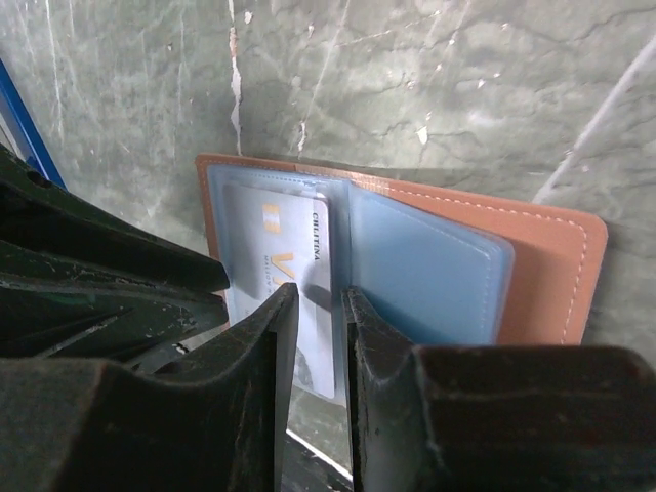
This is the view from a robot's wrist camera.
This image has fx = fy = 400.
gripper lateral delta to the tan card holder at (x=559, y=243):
2 in right
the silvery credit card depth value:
6 in
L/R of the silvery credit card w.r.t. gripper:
left
